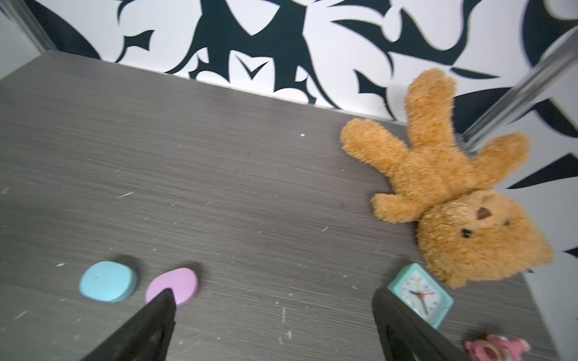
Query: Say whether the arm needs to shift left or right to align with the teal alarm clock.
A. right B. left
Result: A
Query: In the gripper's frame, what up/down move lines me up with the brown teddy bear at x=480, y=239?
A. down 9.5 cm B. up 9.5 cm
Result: A
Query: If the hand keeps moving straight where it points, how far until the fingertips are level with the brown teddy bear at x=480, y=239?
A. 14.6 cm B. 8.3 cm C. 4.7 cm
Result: A
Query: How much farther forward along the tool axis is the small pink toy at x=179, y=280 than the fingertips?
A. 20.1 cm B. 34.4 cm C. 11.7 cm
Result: C
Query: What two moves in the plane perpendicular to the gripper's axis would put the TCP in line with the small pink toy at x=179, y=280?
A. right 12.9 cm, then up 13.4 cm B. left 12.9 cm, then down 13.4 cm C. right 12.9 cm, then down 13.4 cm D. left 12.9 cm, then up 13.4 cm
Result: B
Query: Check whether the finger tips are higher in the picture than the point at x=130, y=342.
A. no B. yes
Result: B
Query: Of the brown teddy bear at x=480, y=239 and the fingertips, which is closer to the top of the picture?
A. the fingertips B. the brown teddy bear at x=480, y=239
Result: B
